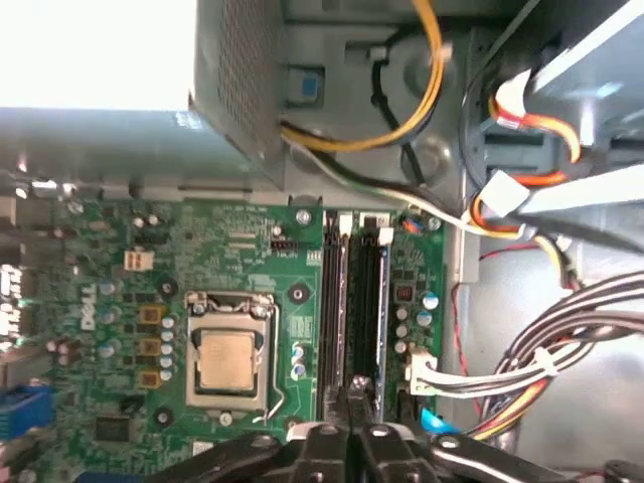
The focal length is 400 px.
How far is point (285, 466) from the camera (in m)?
0.10
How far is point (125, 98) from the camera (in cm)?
8.4
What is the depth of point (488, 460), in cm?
9.4
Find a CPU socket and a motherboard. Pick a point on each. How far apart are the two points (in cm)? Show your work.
CPU socket: at (228, 357), depth ≈ 22.1 cm
Motherboard: at (195, 324), depth ≈ 22.3 cm
Gap across the image ≈ 2.6 cm
Depth gap = 22.3 − 22.1 = 0.2 cm
Total distance = √(gap across the image² + depth gap²) = √(2.6² + 0.2²) = 2.6 cm
